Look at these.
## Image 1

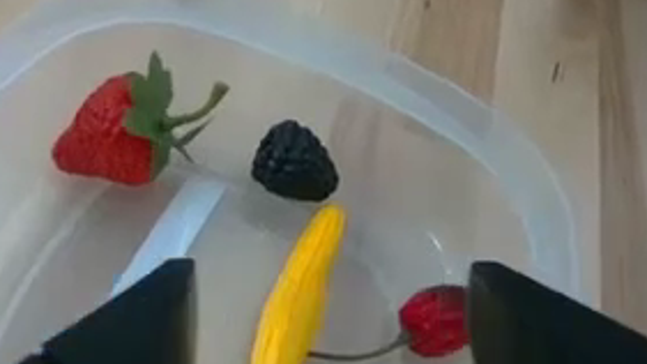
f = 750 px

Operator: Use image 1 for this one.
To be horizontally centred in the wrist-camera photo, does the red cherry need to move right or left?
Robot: left
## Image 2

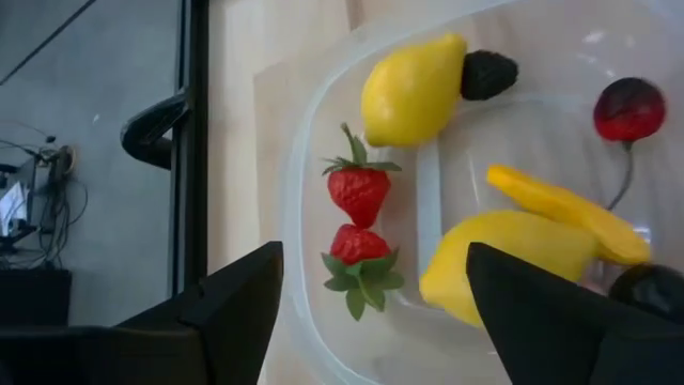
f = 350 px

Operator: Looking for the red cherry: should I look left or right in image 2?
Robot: right
